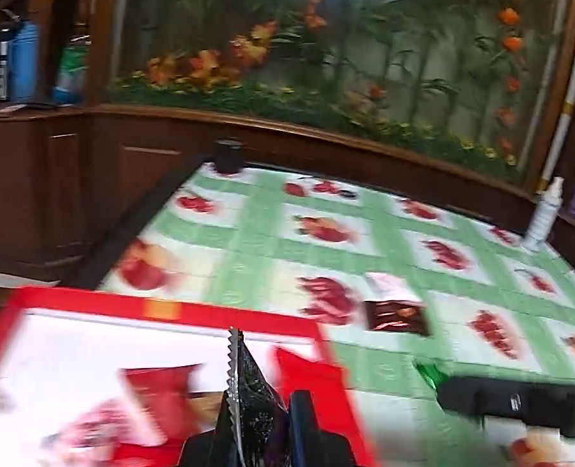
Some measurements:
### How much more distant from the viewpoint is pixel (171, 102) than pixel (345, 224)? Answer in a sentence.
Subtracting the depth of pixel (345, 224) from that of pixel (171, 102) gives 77 centimeters.

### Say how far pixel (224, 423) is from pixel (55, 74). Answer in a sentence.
In the real scene, pixel (224, 423) and pixel (55, 74) are separated by 166 centimeters, point to point.

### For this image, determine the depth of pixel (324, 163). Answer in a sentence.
The picture puts pixel (324, 163) at a depth of 144 centimeters.

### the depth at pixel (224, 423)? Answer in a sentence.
Measured from the camera, pixel (224, 423) is 9 centimeters away.

